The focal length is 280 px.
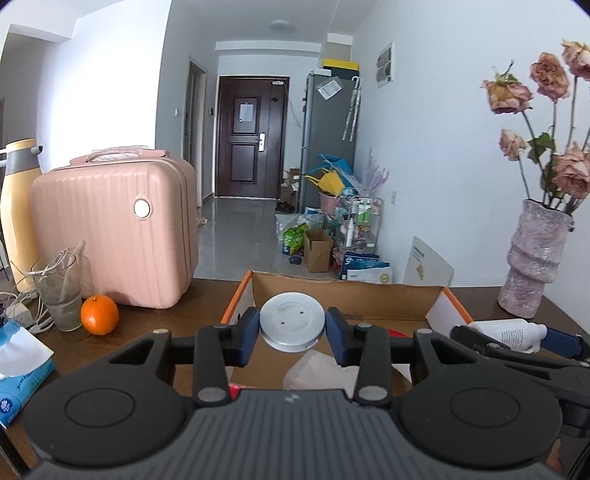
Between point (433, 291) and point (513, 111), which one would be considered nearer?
point (513, 111)

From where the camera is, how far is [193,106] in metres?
3.327

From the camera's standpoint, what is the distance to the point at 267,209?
4058 millimetres

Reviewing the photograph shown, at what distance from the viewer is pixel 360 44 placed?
241.2cm

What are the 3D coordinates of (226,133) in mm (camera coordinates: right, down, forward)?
(-1118, -1867, 4215)

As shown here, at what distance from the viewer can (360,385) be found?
2.52 inches

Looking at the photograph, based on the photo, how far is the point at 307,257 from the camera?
2.318 m

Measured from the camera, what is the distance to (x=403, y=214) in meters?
1.599

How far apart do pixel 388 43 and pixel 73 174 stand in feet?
7.540

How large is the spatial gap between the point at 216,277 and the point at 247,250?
0.586m

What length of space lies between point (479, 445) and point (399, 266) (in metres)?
1.681

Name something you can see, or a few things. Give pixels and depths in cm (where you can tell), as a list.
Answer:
- dark brown wooden table (207, 303): 44.5 cm
- blue tissue pack (22, 373)
- pink ribbed suitcase (111, 236): 34.0 cm
- clear glass (59, 292)

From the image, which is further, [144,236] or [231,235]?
[231,235]

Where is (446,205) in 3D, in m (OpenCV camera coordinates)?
(0.702, -0.190, 1.127)

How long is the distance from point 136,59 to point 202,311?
8.959 feet

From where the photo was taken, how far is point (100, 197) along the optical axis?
31.5cm

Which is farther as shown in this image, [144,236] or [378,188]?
[378,188]

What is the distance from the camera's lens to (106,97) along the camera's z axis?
196.0 centimetres
